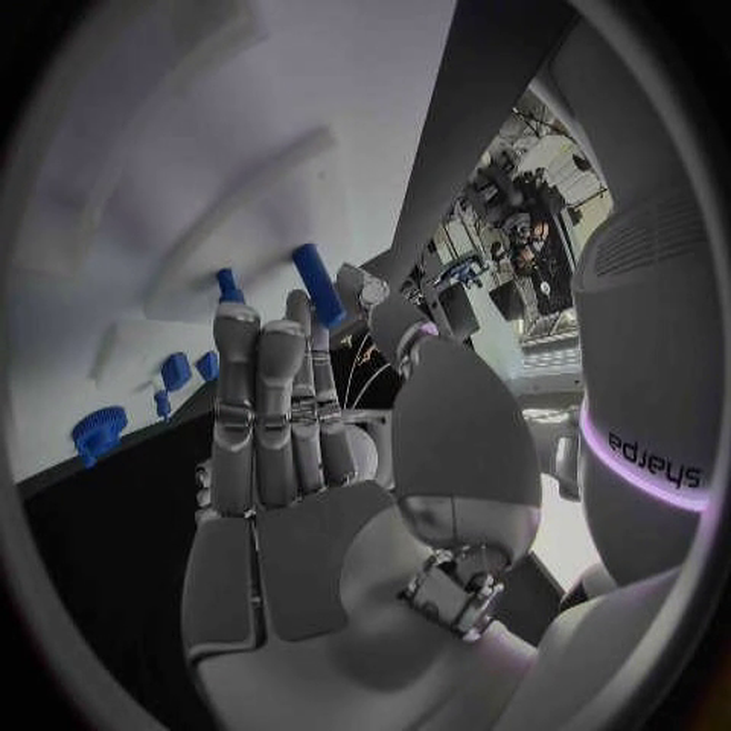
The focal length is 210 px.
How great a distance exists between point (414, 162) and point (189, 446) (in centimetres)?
99.0

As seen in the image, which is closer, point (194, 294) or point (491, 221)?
point (194, 294)

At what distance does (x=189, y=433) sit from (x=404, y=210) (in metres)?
0.98

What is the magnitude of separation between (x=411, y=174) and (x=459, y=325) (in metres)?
1.24

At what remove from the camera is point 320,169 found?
0.244 ft

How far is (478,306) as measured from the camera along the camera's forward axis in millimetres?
2929

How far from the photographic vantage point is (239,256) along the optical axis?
87 mm

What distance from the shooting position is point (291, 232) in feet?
0.33

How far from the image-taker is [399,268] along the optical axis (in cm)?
33.2

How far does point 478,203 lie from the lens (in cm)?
157.1

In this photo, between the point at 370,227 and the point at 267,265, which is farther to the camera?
the point at 370,227

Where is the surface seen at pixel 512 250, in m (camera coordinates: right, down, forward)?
(1.582, -0.948, 1.660)

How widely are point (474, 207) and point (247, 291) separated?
2.26 metres

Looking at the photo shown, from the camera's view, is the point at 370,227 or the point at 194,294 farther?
the point at 370,227

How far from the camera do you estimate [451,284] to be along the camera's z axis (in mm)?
1304

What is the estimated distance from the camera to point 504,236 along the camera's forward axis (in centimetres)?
164.4

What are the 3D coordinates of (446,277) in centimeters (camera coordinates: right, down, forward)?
(57.1, -45.6, 123.5)
